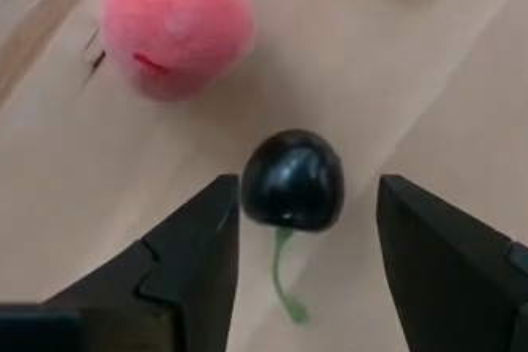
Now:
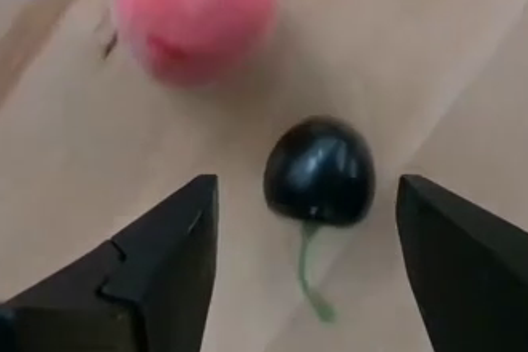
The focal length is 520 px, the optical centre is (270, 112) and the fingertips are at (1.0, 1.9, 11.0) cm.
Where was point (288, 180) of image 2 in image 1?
[264, 187]
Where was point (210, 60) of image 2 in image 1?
[192, 77]
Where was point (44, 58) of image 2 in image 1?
[35, 72]
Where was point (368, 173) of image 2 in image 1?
[338, 182]
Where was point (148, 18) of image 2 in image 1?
[134, 39]
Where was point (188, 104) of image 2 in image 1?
[169, 118]
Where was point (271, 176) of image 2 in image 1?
[247, 184]
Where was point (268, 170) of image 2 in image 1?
[244, 179]
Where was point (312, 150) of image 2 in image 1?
[286, 160]
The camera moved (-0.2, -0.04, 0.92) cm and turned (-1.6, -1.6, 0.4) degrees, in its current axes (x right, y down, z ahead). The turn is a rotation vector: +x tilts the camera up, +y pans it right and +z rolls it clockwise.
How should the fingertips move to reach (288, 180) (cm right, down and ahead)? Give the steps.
In image 1: (264, 187)
Lens distortion: small
With the camera's turn undone = (264, 187) rotated by (1.6, 1.6, -0.4) degrees = (279, 172)
Disparity in x = 279 − 288 = -9 px, too small to triangulate
Depth by eye ≈ 11.3 cm
Right of the camera = (x − centre x) × depth ÷ focal length = (288 − 270) × 11.3 ÷ 520 = 0.4 cm
Down from the camera = (y − centre y) × depth ÷ focal length = (180 − 112) × 11.3 ÷ 520 = 1.5 cm
From the fingertips = (right, down, depth) − fingertips = (0.4, 1.5, 11.3) − (1.0, 1.9, 11.0) = (-0.6, -0.4, 0.3) cm
If I closed now, would that point be between the fingertips? yes
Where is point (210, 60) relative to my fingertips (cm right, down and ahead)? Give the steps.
In image 1: (192, 77)
Lens distortion: small
With the camera's turn undone = (192, 77) rotated by (1.6, 1.6, -0.4) degrees = (206, 63)
Disparity in x = 206 − 210 = -4 px, too small to triangulate
Depth by eye ≈ 9.5 cm
Right of the camera = (x − centre x) × depth ÷ focal length = (210 − 270) × 9.5 ÷ 520 = -1.1 cm
Down from the camera = (y − centre y) × depth ÷ focal length = (60 − 112) × 9.5 ÷ 520 = -0.9 cm
From the fingertips = (right, down, depth) − fingertips = (-1.1, -0.9, 9.5) − (1.0, 1.9, 11.0) = (-2.1, -2.8, -1.5) cm
If I closed now, would that point be between the fingertips? no
